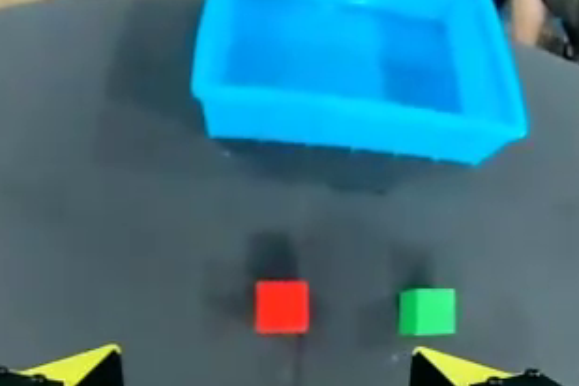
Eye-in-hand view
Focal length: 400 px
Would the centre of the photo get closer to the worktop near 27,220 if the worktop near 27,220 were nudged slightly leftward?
no
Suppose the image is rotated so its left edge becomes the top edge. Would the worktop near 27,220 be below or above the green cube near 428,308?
above
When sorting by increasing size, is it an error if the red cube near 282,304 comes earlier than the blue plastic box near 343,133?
no
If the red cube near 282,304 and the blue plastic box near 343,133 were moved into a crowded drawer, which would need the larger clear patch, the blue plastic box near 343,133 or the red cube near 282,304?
the blue plastic box
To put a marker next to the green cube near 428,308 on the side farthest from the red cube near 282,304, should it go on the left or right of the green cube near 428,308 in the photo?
right
